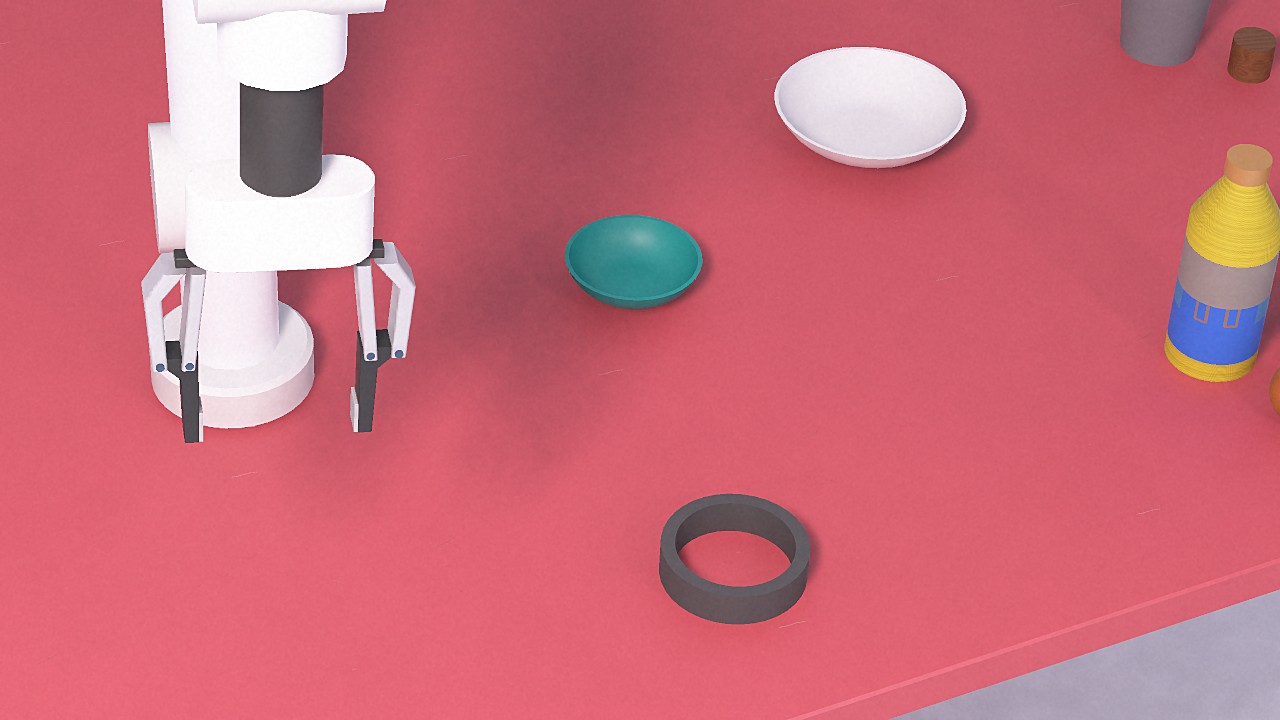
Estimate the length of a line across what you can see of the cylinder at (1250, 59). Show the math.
Actual size ~ 4.3 cm
Opposite edges: (1246, 82), (1257, 27)
Apparent size = sqrt((1257 - 1246)**2 + (82 - 27)**2) = 56 px
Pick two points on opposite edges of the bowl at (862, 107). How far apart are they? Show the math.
Actual size ~ 13.9 cm
Opposite edges: (776, 107), (965, 107)
Apparent size = 965 - 776 = 189 px
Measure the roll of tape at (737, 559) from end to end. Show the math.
Actual size ~ 9.2 cm
Opposite edges: (660, 554), (808, 564)
Apparent size = sqrt((808 - 660)**2 + (564 - 554)**2) = 148 px
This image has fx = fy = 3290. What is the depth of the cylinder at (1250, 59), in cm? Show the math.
Depth = focal length * actual size / apparent size = 3290 * 4.3 / 56 = 252.6 cm
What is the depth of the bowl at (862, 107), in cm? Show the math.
Depth = focal length * actual size / apparent size = 3290 * 13.9 / 189 = 242.0 cm
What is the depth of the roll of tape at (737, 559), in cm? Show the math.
Depth = focal length * actual size / apparent size = 3290 * 9.2 / 148 = 204.5 cm
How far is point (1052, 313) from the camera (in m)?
2.287
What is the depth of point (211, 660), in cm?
199.5
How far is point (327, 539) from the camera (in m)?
2.081
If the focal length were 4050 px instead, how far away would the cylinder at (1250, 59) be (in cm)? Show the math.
Depth = focal length * actual size / apparent size = 4050 * 4.3 / 56 = 311.0 cm
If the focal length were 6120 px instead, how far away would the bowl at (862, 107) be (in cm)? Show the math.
Depth = focal length * actual size / apparent size = 6120 * 13.9 / 189 = 450.1 cm
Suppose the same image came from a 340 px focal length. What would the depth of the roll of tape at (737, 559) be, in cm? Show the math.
Depth = focal length * actual size / apparent size = 340 * 9.2 / 148 = 21.1 cm
